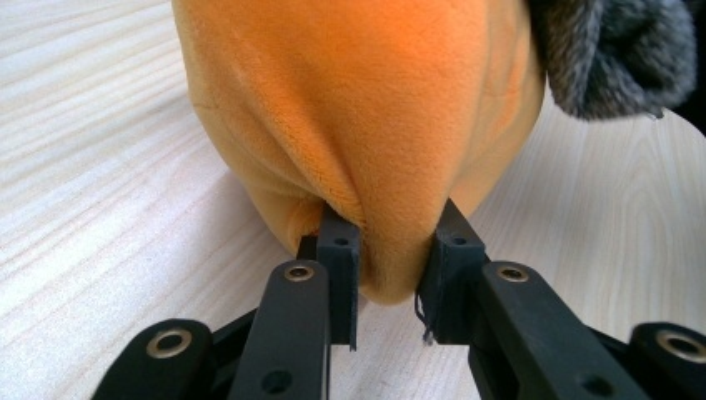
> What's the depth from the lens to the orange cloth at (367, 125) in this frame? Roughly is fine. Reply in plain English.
The distance between the lens and the orange cloth at (367, 125) is 7 centimeters.
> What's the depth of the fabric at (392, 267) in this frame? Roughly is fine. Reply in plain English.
The distance between the lens and the fabric at (392, 267) is 9 centimeters.
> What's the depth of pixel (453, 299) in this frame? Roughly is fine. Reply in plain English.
The distance between the lens and pixel (453, 299) is 8 centimeters.
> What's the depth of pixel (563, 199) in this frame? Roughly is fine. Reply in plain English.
The distance between the lens and pixel (563, 199) is 21 centimeters.
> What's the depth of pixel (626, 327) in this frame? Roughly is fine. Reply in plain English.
The distance between the lens and pixel (626, 327) is 17 centimeters.
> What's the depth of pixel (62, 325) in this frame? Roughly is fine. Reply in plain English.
The distance between the lens and pixel (62, 325) is 11 centimeters.
